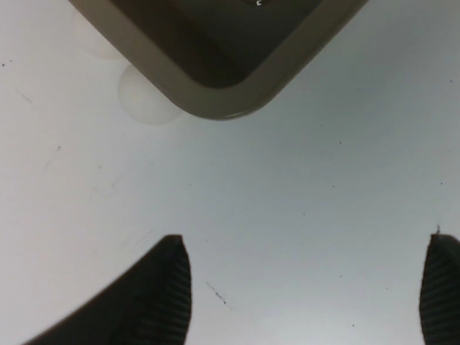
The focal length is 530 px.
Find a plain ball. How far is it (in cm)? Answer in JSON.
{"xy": [149, 107], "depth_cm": 32.5}
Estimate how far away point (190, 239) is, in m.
0.321
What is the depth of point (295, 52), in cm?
23.3
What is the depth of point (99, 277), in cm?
32.4
